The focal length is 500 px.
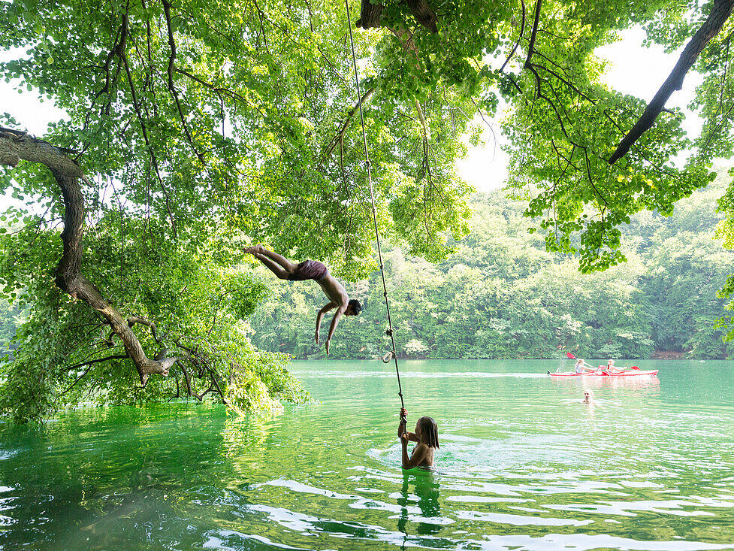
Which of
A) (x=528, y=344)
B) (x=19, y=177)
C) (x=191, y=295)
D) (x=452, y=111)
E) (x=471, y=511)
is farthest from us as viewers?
(x=528, y=344)

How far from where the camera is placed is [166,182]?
886 cm

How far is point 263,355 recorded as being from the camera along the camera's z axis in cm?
1424

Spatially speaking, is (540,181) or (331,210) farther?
(331,210)

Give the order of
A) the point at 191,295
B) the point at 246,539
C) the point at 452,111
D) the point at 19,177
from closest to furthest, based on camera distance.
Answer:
the point at 246,539 < the point at 19,177 < the point at 191,295 < the point at 452,111

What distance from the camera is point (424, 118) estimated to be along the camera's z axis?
13.6 meters

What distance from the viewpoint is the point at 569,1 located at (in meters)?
6.75

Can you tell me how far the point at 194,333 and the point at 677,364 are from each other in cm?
4554

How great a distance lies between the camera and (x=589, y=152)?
646cm

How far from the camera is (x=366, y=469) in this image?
8.80m

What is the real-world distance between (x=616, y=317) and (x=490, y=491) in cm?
5595

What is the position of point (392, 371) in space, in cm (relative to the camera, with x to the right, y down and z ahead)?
(190, 710, 3703)

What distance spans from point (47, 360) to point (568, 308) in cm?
5770

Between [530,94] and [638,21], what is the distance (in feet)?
7.27

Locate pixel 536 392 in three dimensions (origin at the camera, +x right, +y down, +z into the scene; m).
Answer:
(7.50, 5.14, 22.01)

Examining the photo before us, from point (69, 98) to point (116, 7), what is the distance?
162 inches

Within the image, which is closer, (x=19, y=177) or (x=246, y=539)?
(x=246, y=539)

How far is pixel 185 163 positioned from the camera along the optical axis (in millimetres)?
7632

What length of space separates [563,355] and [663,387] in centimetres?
3285

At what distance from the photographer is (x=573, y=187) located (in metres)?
7.64

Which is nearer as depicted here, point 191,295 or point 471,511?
point 471,511

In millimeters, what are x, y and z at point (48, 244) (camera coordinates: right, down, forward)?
(-5613, -543, 8978)

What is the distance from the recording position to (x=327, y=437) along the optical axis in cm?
1187
